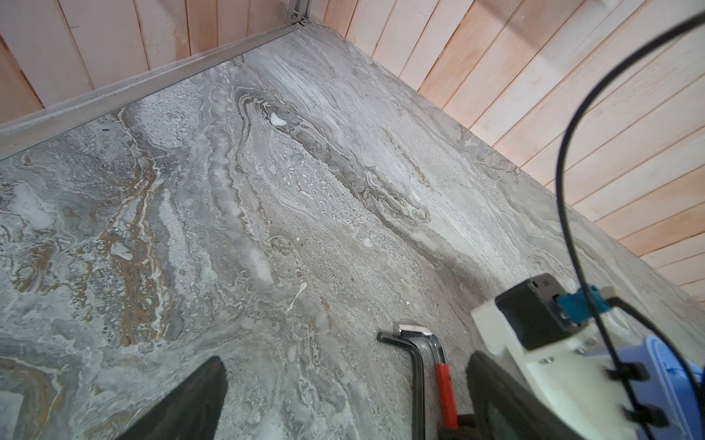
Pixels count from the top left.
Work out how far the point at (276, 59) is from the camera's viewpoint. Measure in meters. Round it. It's roughly 0.37 meters from the lens.
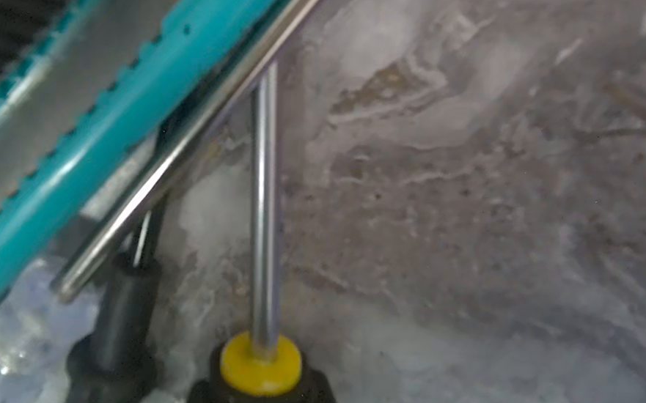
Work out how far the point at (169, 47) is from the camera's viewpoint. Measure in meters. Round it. It's roughly 0.06 meters from the lens.
